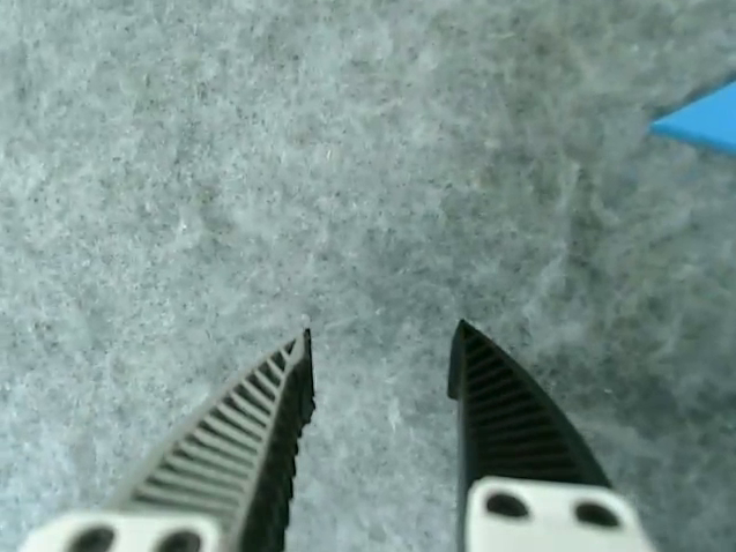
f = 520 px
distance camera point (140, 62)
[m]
Maybe 0.165 metres.
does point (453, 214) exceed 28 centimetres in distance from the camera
Nope.
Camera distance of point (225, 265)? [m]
The depth is 0.156 metres.
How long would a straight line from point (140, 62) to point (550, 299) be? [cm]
~14.2 centimetres
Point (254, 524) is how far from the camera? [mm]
I'd say 77 millimetres.
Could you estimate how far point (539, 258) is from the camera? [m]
Around 0.132 metres.
